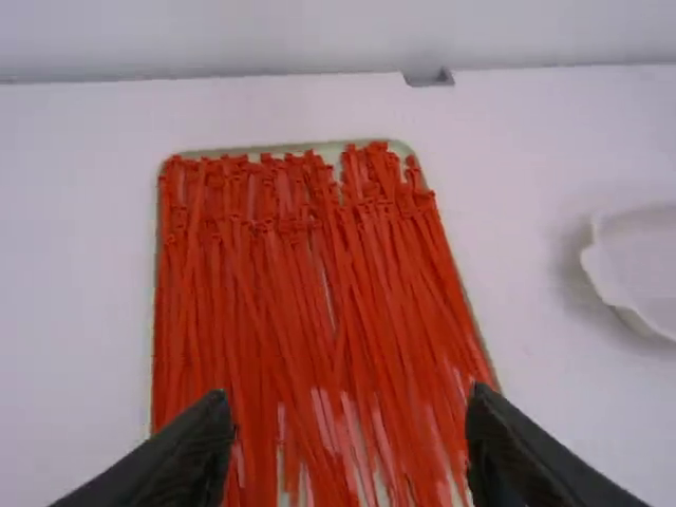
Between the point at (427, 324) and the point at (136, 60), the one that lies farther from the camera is the point at (136, 60).
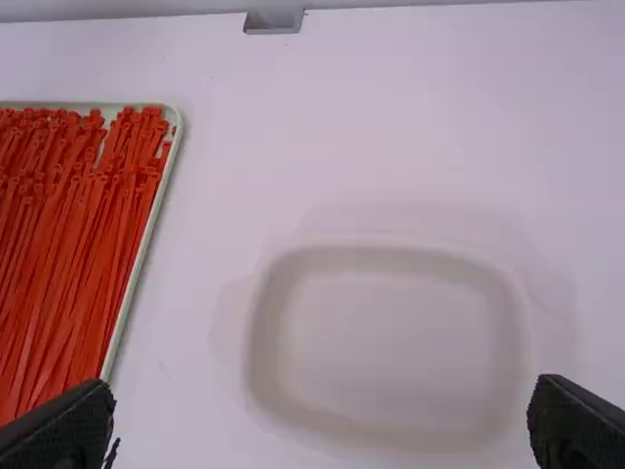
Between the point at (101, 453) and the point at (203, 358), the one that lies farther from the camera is the point at (203, 358).
